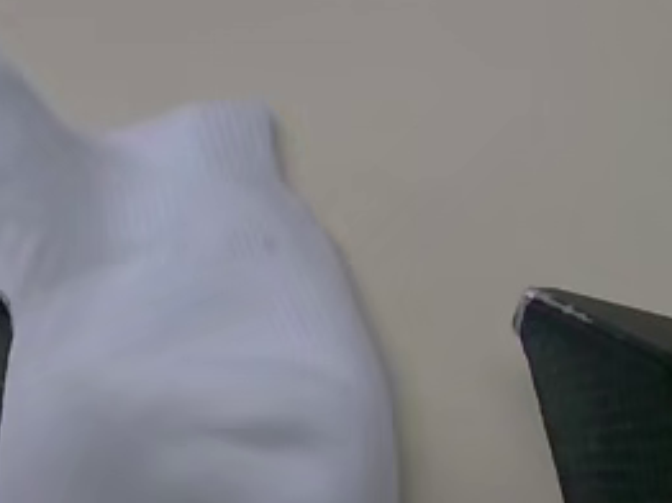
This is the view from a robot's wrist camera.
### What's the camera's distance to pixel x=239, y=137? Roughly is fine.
18 centimeters.

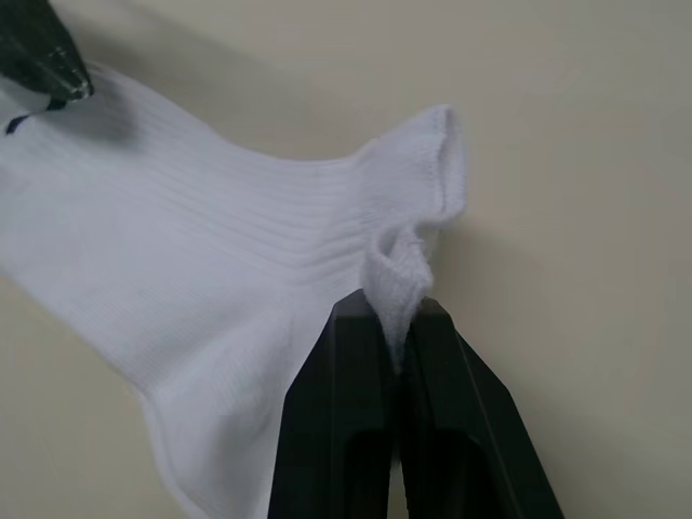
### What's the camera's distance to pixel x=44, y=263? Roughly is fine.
13 centimeters.

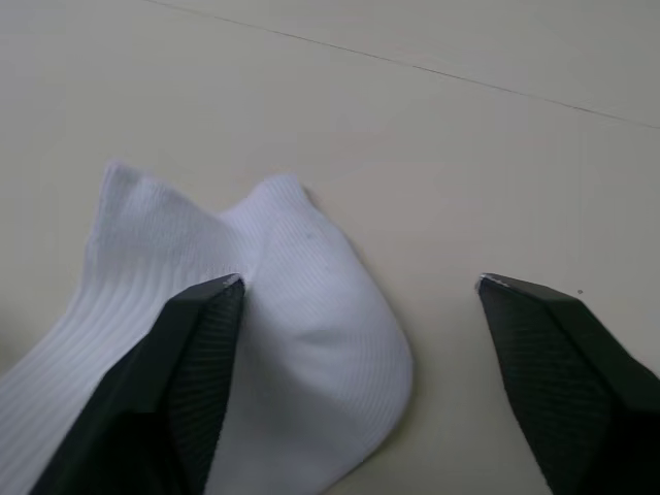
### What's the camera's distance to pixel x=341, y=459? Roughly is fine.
9 centimeters.

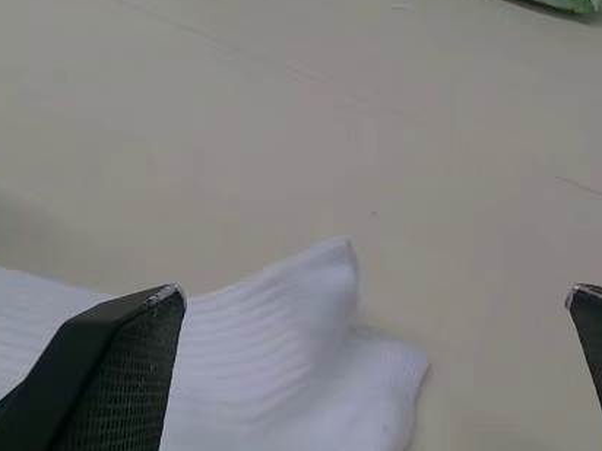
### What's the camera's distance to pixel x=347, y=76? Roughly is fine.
33 centimeters.

